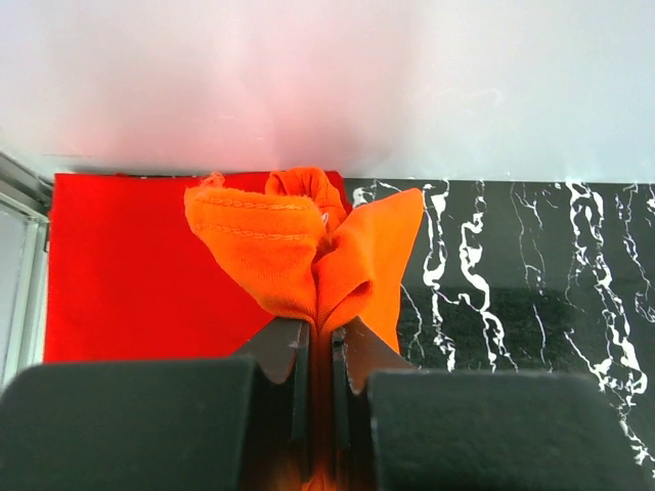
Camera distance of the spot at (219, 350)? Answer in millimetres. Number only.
328
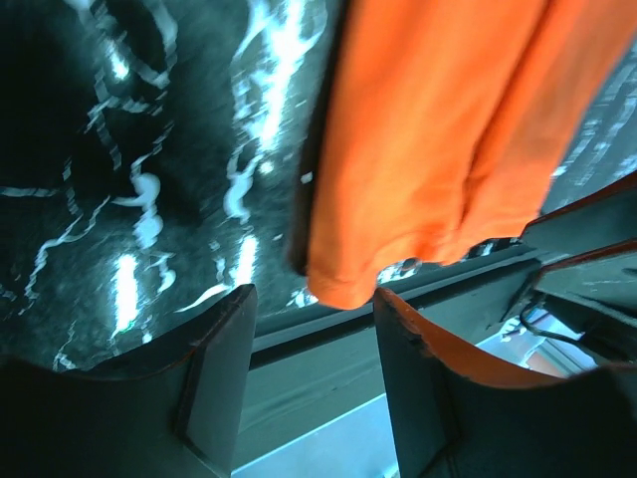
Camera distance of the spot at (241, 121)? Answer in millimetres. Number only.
130
